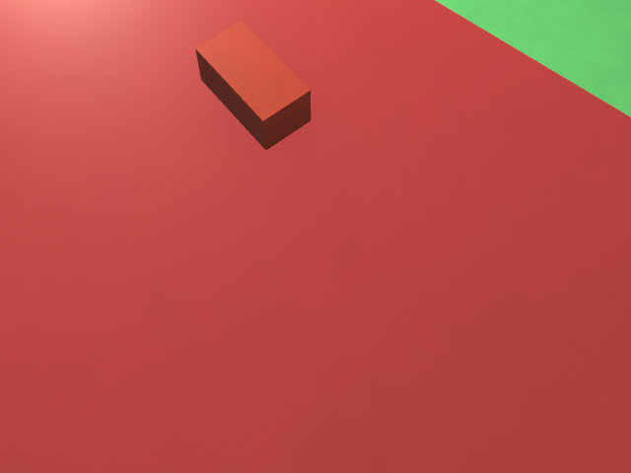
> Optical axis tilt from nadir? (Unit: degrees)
28 deg
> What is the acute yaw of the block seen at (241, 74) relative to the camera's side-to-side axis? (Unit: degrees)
52 deg
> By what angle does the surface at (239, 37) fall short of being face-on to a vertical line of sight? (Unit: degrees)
0 deg
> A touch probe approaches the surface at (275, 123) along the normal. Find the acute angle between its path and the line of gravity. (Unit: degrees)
90 deg
